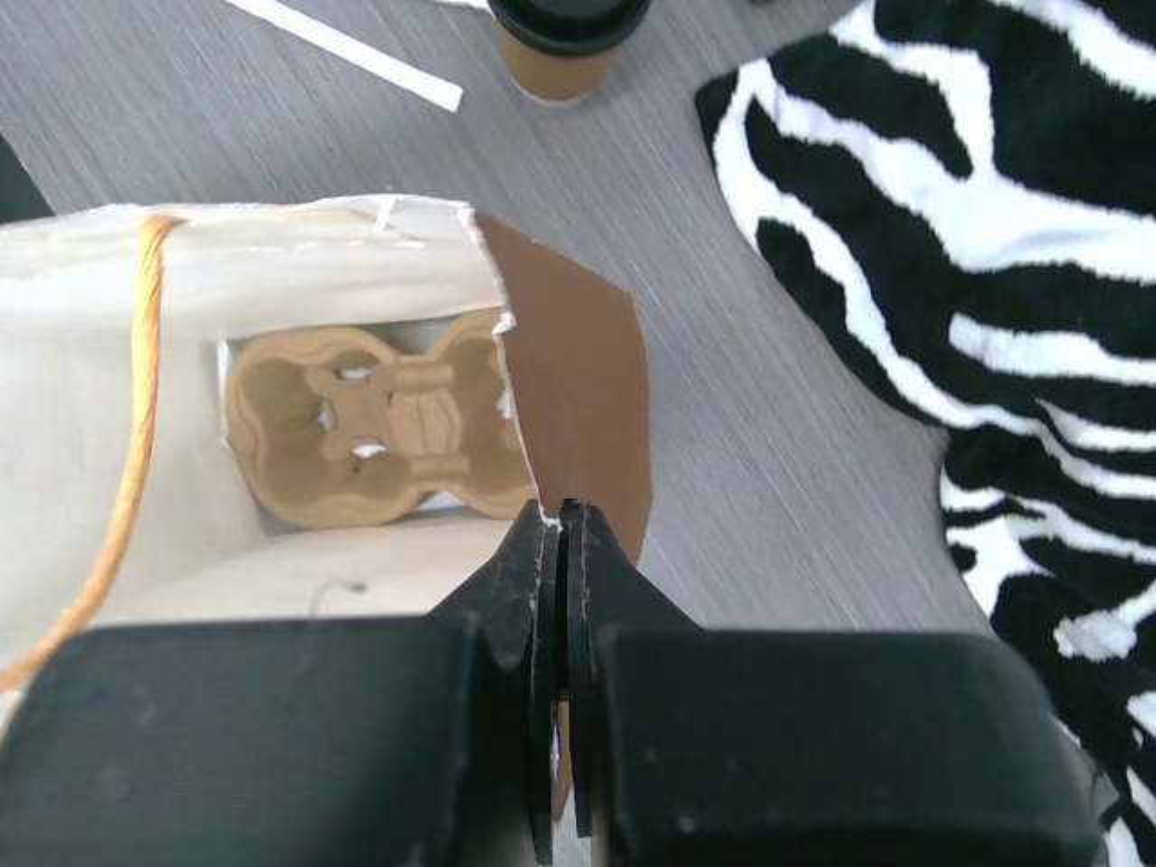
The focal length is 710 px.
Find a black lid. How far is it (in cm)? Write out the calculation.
Location: (575, 27)
Edges: (506, 27), (634, 27)
Size in the image = 634 - 506 = 128 px
True size: about 6.5 cm
Distance = focal length * true size / size in the image = 710 * 6.5 / 128 = 36.1 cm
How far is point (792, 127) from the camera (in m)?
0.425
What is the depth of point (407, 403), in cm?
35.0
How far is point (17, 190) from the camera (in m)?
0.411
